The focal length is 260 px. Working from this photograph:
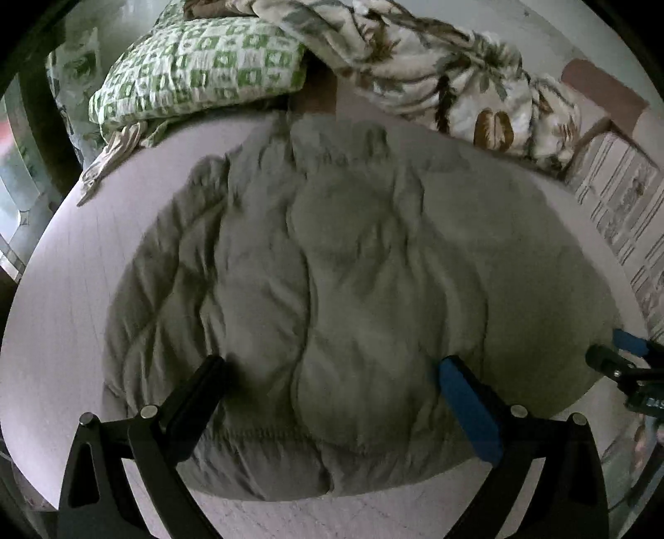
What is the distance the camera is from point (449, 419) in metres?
0.097

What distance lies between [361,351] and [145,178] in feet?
1.493

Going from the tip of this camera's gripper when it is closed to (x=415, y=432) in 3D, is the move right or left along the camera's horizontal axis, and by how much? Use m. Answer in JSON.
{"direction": "right", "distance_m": 0.039}

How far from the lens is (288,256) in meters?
0.135

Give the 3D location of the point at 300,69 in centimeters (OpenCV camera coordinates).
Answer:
(-5.3, -36.8, 31.9)

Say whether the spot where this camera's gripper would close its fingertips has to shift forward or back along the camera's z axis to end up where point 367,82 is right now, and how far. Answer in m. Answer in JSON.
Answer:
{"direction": "forward", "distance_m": 0.235}

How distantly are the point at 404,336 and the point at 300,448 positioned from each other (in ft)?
0.228

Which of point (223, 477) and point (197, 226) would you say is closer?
point (223, 477)

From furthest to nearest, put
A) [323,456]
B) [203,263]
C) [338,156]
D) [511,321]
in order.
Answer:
[338,156]
[203,263]
[511,321]
[323,456]

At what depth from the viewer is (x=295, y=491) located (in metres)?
0.087

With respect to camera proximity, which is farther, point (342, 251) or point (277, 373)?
point (342, 251)

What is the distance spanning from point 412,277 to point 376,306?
0.086ft

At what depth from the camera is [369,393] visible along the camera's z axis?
0.101 meters

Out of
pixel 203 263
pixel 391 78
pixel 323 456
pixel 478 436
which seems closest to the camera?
pixel 478 436

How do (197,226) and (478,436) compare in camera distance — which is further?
(197,226)

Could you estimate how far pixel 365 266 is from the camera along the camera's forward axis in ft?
0.426

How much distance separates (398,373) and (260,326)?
0.218ft

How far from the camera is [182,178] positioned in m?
0.330

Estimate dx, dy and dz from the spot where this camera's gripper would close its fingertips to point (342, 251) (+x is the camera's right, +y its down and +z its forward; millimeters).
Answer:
(6, -51, 2)

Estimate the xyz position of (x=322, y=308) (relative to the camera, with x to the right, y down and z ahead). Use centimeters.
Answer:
(-0.4, 1.2, 12.1)

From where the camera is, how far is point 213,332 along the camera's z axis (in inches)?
4.60

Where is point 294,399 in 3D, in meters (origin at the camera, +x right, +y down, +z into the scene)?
(-0.016, 0.051, 0.103)

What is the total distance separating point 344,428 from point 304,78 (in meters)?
0.504

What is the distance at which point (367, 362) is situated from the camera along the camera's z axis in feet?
0.351

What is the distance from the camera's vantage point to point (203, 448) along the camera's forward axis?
3.45 inches

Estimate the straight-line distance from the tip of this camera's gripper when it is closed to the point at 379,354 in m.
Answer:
0.031

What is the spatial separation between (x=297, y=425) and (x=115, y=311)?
0.124m
